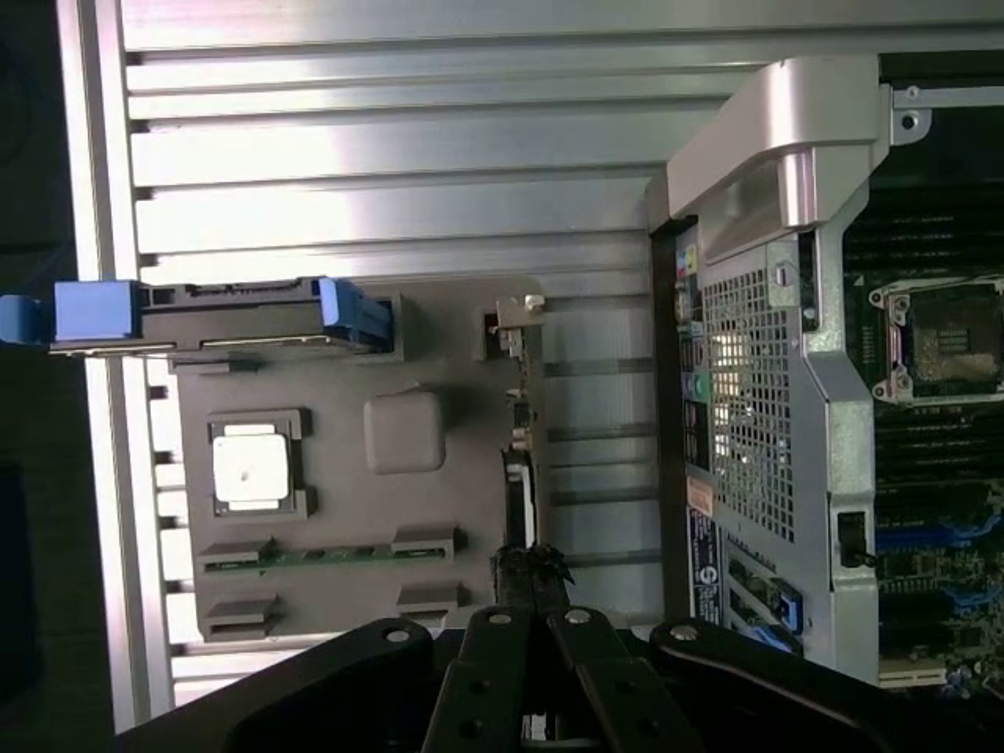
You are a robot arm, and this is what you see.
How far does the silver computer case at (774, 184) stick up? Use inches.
6.7
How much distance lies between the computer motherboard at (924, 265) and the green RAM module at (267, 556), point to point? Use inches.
16.6
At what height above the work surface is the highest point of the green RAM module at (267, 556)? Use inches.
1.3
